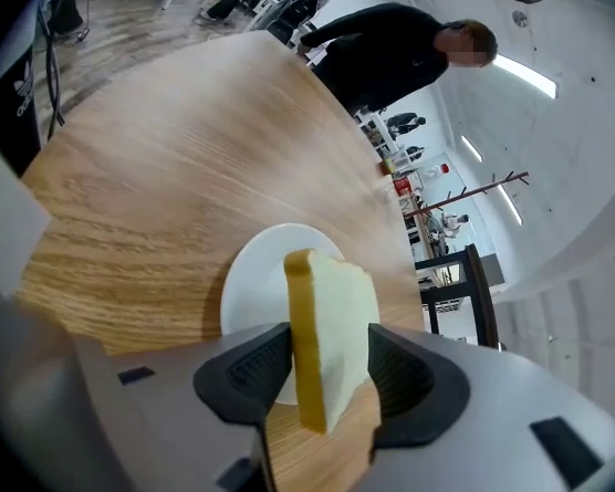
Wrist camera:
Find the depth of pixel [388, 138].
About 294 cm
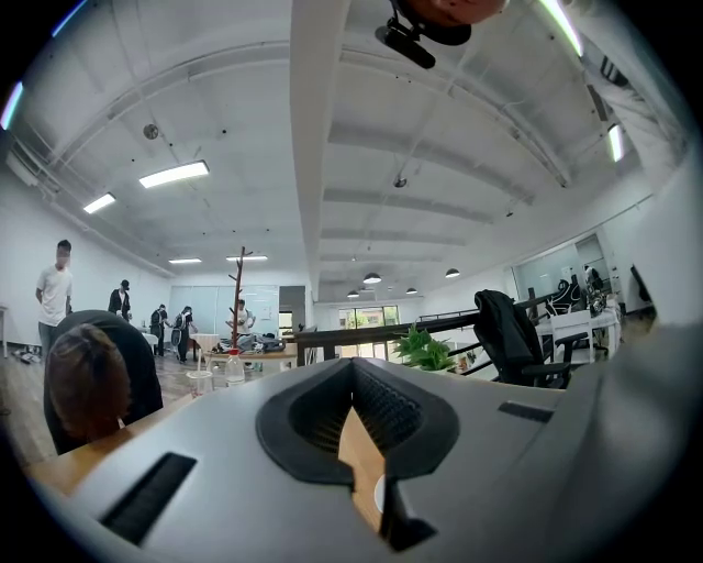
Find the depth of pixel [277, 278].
About 585 cm
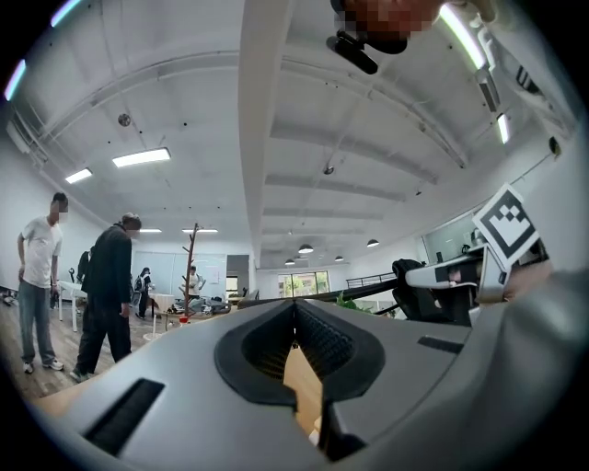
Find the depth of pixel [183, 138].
About 206 cm
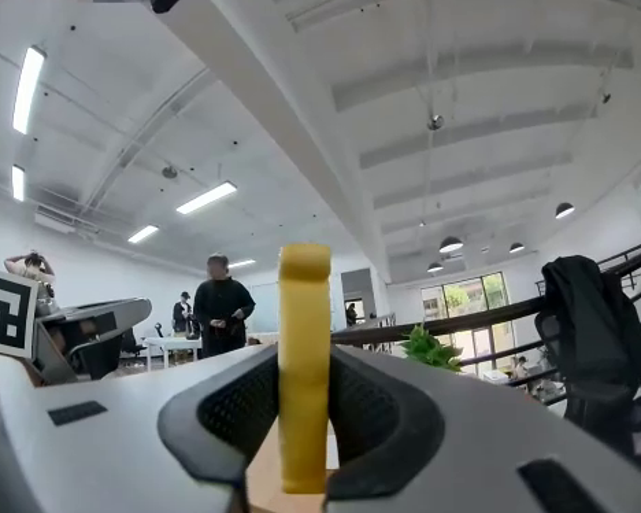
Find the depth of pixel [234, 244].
About 689 cm
